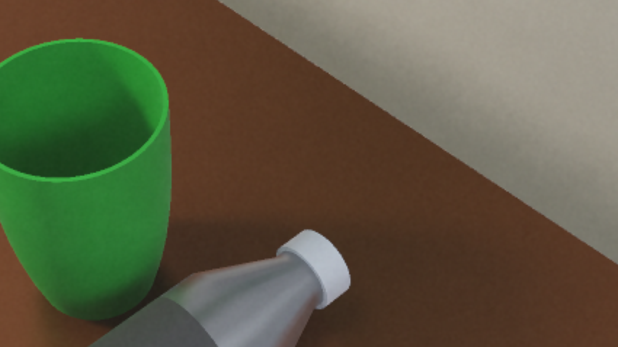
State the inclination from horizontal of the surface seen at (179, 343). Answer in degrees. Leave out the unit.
8
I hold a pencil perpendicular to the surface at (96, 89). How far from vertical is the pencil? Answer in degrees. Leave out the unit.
89
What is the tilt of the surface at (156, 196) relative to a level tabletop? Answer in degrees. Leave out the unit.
88
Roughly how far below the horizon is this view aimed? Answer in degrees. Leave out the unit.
50
